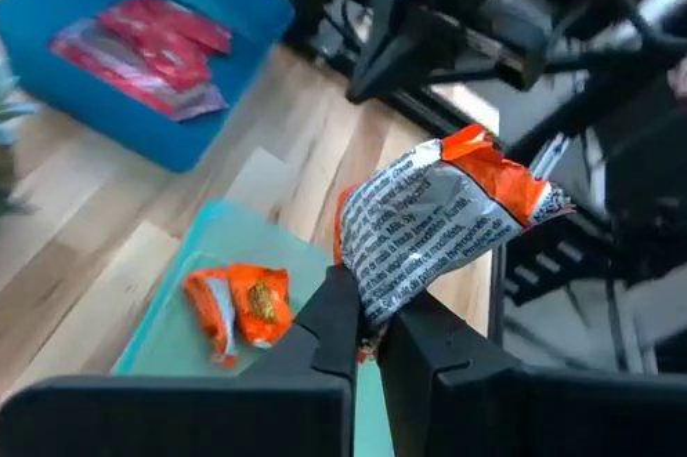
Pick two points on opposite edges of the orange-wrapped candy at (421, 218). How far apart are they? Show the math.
Real span ≈ 2.3 cm
Edges: (386, 169), (457, 269)
Apparent span = √((457 − 386)² + (269 − 169)²) = 123 px
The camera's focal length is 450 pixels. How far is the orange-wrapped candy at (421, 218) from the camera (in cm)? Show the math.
Distance from the camera = focal length × real span ÷ apparent span = 450 × 2.3 ÷ 123 = 8.4 cm
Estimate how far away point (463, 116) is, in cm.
67.2
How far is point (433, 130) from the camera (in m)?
0.631
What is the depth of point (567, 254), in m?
0.702
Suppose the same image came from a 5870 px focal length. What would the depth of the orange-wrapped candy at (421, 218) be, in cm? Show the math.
Distance from the camera = focal length × real span ÷ apparent span = 5870 × 2.3 ÷ 123 = 109.8 cm
